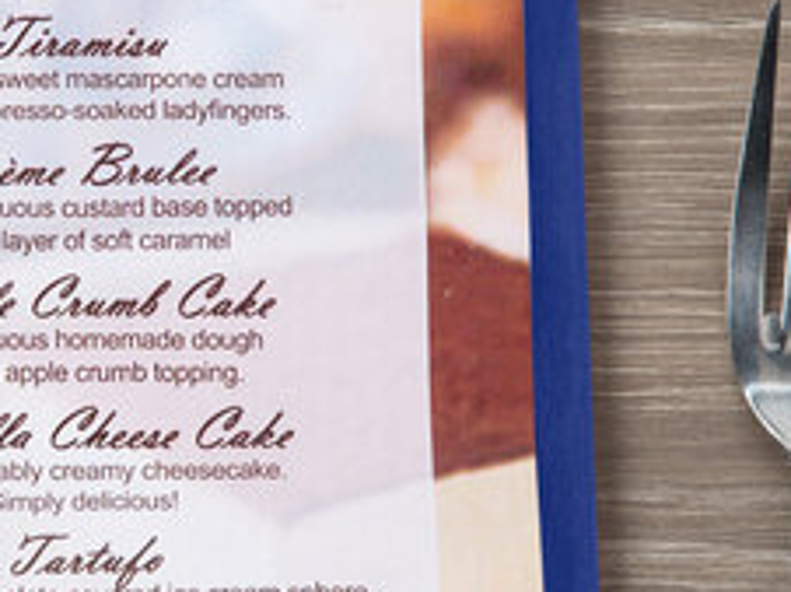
- Give me the range from the camera to the fork tine at (754, 201). (Unit: cm) No need to be exact. Don't use digits.
- Forty-nine centimetres
- What distance separates the spot at (155, 586) from the camera? (Unit: cm) No need to be exact. Don't use digits.
- Forty-eight centimetres
- Let me check the distance from the fork tine at (754, 201) to the spot at (155, 586). (Unit: cm) No need to be exact. Don't use digits.
- Eleven centimetres
- Tell me if the spot at (138, 418) is nearer to the camera than 95 centimetres. Yes or no?
- Yes
